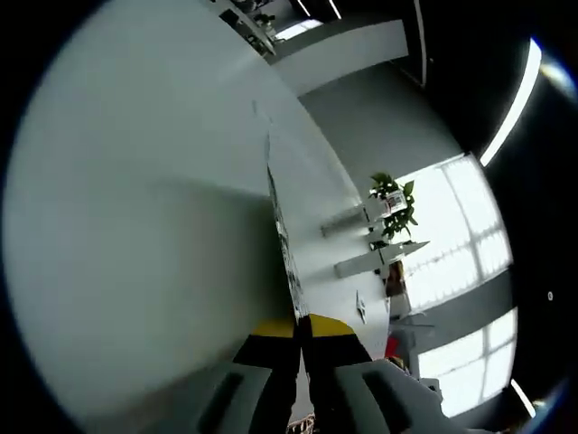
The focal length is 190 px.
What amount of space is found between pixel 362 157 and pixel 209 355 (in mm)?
2756

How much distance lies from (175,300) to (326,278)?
0.24 metres

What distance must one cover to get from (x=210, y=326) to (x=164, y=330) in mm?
32

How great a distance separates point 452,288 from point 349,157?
227.3 cm

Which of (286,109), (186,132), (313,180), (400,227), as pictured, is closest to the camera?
(186,132)

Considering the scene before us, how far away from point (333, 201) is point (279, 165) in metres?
0.30

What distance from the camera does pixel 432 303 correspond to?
182.4 centimetres

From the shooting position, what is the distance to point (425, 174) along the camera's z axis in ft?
6.77

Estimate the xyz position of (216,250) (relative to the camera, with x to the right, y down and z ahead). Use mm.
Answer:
(-58, 15, 127)

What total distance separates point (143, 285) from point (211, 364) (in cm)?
6.1

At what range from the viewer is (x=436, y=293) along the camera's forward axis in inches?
71.60

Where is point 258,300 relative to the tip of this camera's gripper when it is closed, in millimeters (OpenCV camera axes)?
(-30, 8, 22)

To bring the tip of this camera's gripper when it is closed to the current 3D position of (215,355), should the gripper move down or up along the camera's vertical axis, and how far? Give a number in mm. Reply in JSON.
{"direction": "down", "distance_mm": 28}

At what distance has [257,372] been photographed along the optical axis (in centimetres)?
5.4

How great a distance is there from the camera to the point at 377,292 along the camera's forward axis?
0.75 m

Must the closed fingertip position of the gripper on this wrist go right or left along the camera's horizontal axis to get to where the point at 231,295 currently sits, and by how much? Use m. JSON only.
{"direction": "left", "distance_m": 0.045}

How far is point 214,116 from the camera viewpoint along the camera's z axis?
17.4 cm

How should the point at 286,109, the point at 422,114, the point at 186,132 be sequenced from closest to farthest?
the point at 186,132
the point at 286,109
the point at 422,114

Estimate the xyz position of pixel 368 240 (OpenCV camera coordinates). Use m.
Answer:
(0.394, 0.066, 1.020)

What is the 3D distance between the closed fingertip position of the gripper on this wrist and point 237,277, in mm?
47

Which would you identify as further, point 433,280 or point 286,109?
point 433,280

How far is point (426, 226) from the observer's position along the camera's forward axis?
6.585 feet

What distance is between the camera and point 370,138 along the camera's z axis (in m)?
2.42

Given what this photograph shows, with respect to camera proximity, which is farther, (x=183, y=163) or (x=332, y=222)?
(x=332, y=222)

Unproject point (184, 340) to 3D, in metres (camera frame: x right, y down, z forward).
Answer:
(-0.063, 0.062, 0.079)

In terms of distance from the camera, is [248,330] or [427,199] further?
[427,199]

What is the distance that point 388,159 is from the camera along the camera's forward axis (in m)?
2.28
